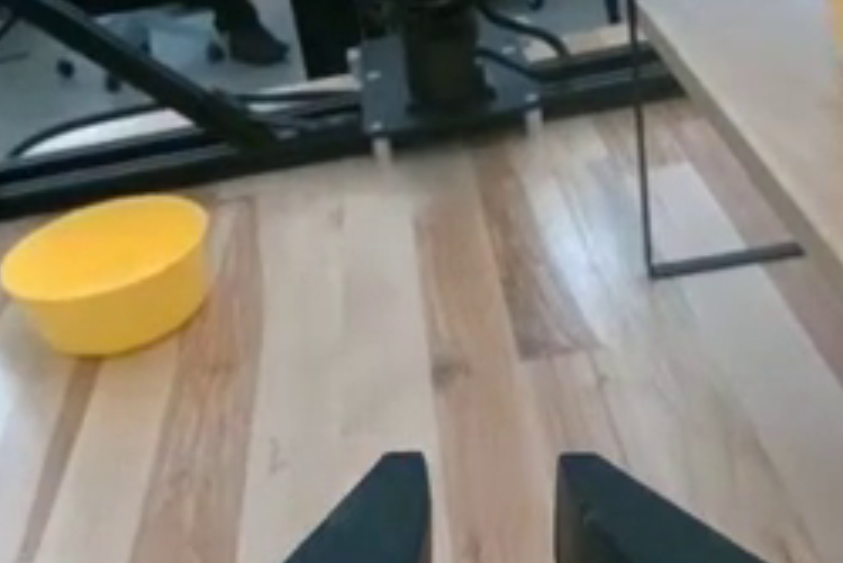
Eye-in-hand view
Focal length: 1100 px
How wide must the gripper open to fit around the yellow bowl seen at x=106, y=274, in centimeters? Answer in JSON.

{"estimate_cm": 10.0}

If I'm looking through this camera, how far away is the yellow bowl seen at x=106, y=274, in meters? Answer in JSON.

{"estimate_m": 0.637}

